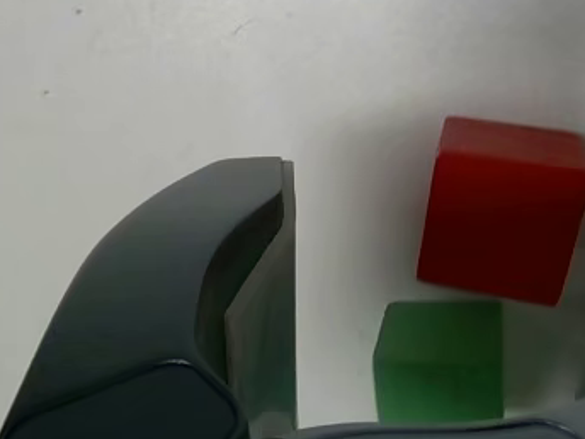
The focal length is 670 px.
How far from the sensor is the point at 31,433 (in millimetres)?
69

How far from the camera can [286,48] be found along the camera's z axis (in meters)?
0.216

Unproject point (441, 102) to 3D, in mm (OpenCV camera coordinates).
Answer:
(46, -36, 210)

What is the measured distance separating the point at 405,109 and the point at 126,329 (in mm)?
152

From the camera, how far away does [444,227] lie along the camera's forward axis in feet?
0.606

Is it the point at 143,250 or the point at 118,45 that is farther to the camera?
the point at 118,45

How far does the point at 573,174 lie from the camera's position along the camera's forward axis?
0.169 metres

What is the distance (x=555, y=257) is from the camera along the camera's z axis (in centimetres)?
17.8

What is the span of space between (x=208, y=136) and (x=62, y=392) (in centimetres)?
16.8

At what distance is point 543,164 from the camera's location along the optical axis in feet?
0.561

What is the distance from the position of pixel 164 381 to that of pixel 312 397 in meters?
0.199

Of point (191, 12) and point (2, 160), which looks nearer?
point (191, 12)

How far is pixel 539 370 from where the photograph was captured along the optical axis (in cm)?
23.6

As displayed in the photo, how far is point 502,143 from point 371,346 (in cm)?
9.7

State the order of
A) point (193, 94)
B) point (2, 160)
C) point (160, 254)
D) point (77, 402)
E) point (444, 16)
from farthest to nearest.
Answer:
point (2, 160) → point (193, 94) → point (444, 16) → point (160, 254) → point (77, 402)

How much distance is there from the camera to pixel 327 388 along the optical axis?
0.854 ft

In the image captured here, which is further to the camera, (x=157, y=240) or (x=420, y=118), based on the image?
(x=420, y=118)

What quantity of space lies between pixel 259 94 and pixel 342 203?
0.152ft

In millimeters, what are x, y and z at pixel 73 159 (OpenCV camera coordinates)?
(-83, -23, 251)

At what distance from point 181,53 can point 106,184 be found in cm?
6.0

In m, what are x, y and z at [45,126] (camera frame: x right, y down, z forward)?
(-0.093, -0.035, 0.249)

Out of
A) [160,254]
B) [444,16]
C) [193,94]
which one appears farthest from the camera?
[193,94]

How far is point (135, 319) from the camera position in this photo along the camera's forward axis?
0.082m
